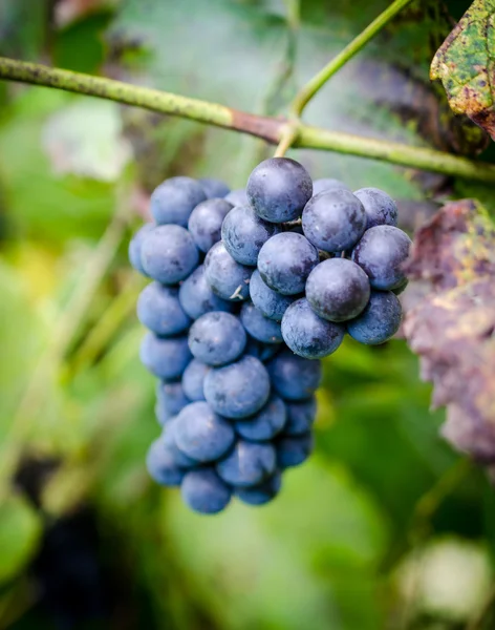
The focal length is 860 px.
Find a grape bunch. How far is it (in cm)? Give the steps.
Position in the image: (255, 318)
Edge pixels: (186, 501), (308, 176)
Size in the image = sqrt((308 - 186)^2 + (501 - 176)^2) = 347 px
Real size: about 9.0 cm
Depth = focal length * real size / size in the image = 860 * 9.0 / 347 = 22.3 cm
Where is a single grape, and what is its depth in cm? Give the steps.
Position in the image: (383, 256)
Edge pixels: (381, 226), (385, 290)
Size in the image = sqrt((385 - 381)^2 + (290 - 226)^2) = 64 px
Real size: about 1.5 cm
Depth = focal length * real size / size in the image = 860 * 1.5 / 64 = 20.2 cm
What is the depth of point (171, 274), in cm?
22.6
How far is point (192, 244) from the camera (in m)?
0.228
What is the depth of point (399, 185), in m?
0.271
